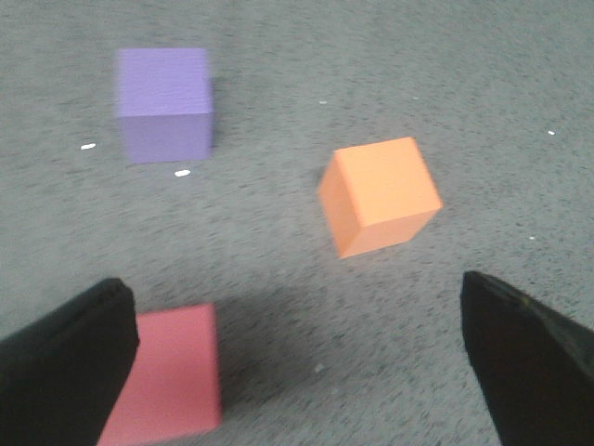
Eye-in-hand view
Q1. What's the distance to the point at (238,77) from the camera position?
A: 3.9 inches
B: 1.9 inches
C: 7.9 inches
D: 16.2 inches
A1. D: 16.2 inches

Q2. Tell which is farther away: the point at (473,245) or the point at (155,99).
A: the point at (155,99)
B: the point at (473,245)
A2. B: the point at (473,245)

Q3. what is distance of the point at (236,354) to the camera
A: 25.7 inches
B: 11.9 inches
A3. B: 11.9 inches

